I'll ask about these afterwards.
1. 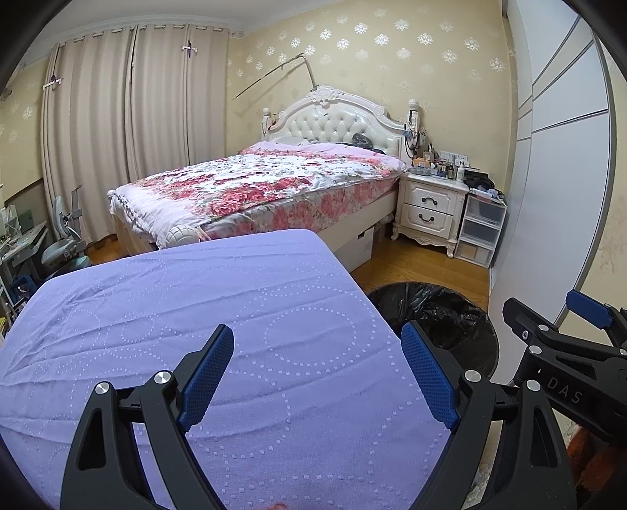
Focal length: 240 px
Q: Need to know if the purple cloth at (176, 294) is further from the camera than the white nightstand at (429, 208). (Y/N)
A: N
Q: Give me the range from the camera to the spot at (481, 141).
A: 1476 mm
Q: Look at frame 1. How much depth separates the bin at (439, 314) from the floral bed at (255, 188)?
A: 400 mm
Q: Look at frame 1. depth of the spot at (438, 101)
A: 1537 mm
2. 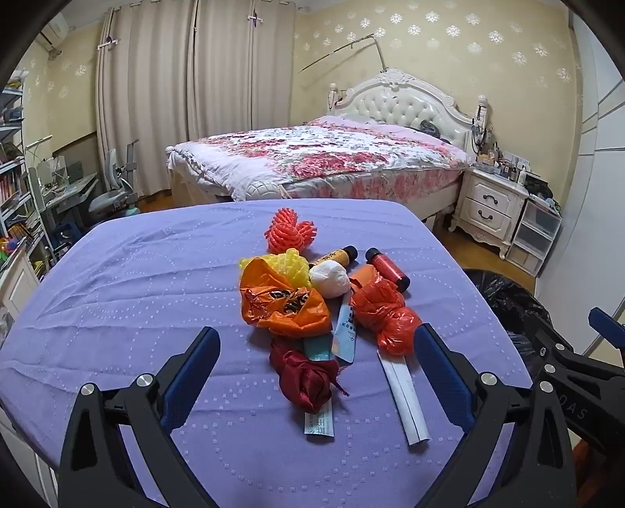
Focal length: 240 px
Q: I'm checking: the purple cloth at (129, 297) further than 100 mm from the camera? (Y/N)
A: Y
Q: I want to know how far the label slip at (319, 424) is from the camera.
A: 140 mm
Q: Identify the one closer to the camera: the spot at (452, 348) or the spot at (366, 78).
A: the spot at (452, 348)
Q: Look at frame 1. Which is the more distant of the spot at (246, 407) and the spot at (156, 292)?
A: the spot at (156, 292)
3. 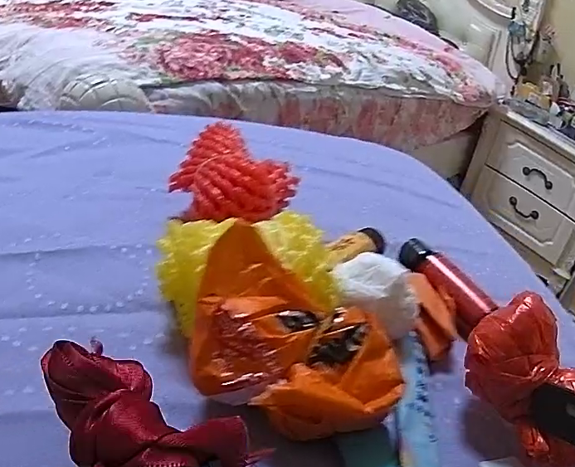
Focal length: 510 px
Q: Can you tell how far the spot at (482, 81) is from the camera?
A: 1584 mm
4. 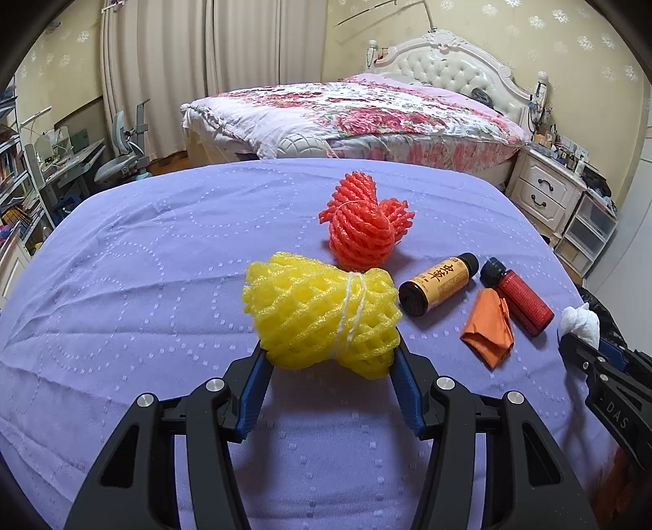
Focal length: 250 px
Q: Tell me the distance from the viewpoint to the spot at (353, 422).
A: 108 mm
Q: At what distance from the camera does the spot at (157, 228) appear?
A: 213 mm
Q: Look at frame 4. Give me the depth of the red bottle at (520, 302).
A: 142 mm
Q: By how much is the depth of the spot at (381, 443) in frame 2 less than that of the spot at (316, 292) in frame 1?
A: 195 mm
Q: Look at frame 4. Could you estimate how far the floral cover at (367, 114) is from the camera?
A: 561 mm
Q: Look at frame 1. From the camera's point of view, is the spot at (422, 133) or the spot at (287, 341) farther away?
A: the spot at (422, 133)
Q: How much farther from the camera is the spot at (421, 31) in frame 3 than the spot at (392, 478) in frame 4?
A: 1702 mm
